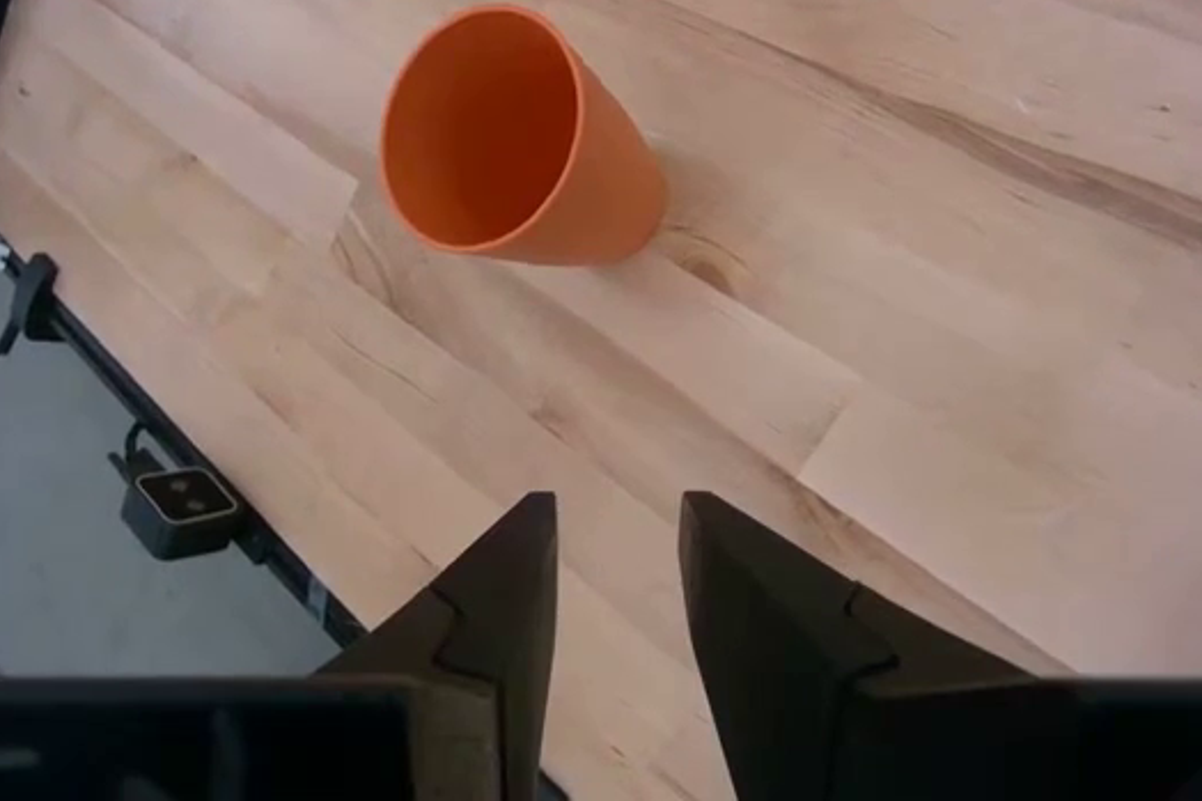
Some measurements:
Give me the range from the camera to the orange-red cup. about 312 millimetres
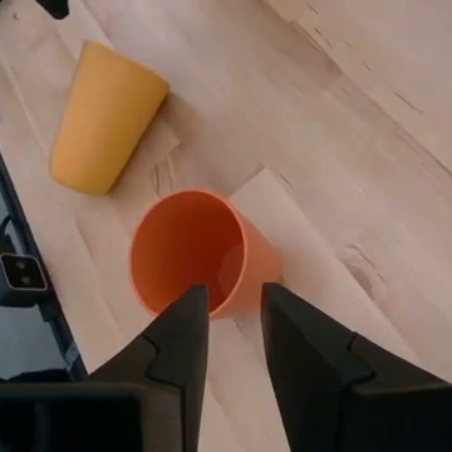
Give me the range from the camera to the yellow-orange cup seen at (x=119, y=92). about 345 millimetres
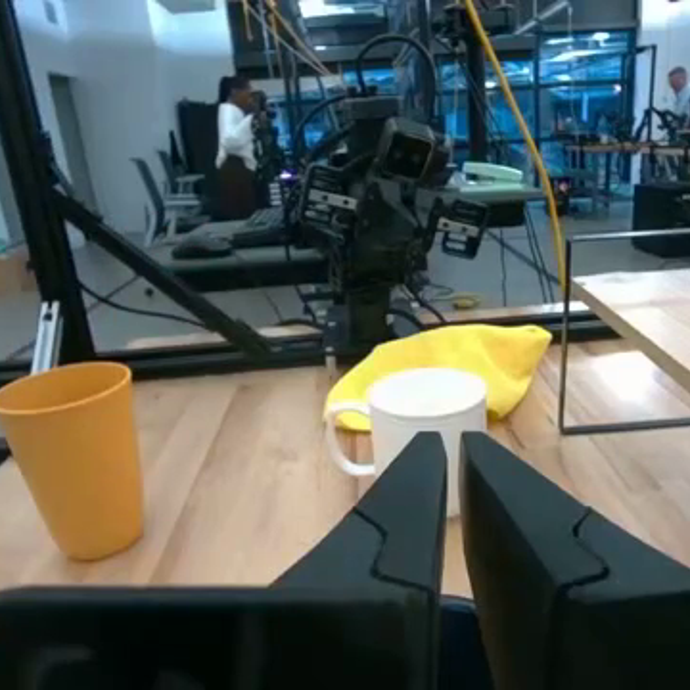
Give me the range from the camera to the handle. about 498 millimetres
